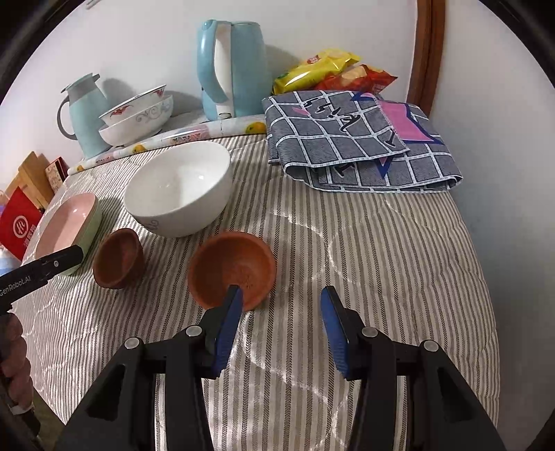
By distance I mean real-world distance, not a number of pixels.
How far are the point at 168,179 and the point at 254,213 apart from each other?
4.67 inches

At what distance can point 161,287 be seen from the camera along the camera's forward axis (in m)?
0.18

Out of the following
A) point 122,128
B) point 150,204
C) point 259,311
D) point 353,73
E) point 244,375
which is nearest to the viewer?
point 244,375

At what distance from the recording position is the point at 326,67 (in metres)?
0.30

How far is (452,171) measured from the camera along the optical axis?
0.21 meters

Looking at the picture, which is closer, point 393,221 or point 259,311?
point 259,311

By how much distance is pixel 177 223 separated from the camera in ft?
0.56

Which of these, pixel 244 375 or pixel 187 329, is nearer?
pixel 187 329

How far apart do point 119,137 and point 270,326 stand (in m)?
0.46

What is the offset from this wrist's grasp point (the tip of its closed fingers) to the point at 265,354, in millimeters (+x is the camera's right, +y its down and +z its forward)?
(-14, 56, 20)

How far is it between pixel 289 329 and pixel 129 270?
0.16 meters

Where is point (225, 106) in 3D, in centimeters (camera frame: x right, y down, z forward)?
(-9.9, -22.8, 31.6)

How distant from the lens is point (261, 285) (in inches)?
6.65

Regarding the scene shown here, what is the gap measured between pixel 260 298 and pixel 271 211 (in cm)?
10.9

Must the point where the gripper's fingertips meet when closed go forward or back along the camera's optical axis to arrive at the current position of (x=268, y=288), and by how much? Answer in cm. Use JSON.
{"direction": "forward", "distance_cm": 2.4}

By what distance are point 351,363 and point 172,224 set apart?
0.17m

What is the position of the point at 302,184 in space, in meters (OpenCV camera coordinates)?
(0.025, -0.063, 0.255)

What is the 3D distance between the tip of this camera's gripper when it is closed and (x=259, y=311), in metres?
0.05

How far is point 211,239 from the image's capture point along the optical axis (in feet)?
0.58

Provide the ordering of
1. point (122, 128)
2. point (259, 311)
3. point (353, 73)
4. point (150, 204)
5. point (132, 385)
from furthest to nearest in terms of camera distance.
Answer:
point (122, 128), point (353, 73), point (150, 204), point (259, 311), point (132, 385)

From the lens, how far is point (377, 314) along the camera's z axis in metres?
0.16

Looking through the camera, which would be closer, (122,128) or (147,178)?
(147,178)

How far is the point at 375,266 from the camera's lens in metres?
0.19

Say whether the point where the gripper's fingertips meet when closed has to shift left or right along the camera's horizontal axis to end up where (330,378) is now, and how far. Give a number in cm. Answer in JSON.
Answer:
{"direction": "right", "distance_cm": 3.6}

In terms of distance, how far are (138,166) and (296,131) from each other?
0.992ft

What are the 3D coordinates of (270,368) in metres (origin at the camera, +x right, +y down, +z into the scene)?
(-0.009, 0.102, 0.143)

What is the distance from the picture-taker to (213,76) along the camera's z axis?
0.783 ft
